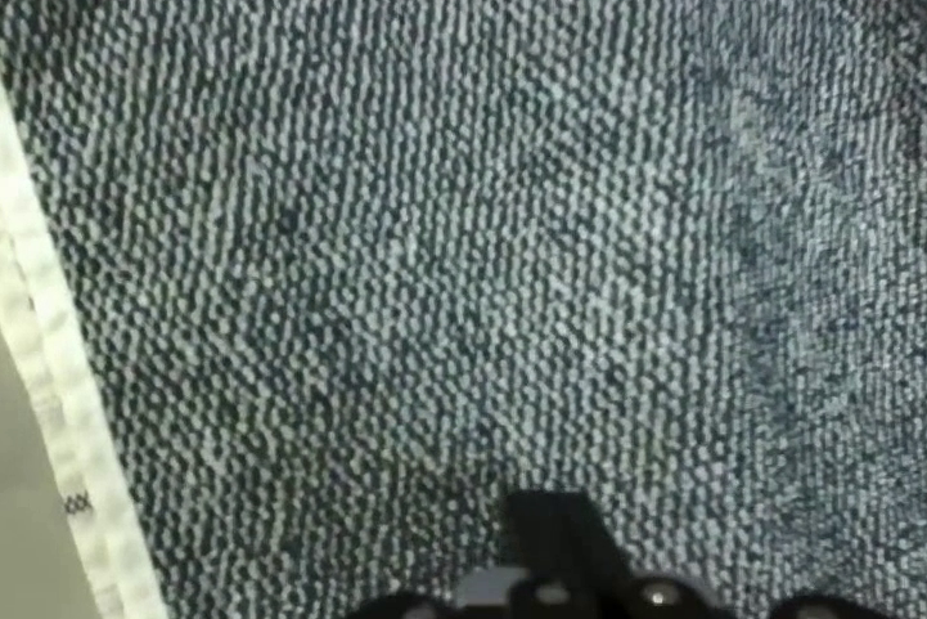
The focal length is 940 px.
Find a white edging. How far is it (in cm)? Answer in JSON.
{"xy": [46, 367], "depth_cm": 18.5}
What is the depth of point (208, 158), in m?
0.189
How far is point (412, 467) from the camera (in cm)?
18.9
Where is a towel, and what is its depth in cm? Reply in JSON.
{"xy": [397, 304], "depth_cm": 19.2}
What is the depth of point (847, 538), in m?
0.205
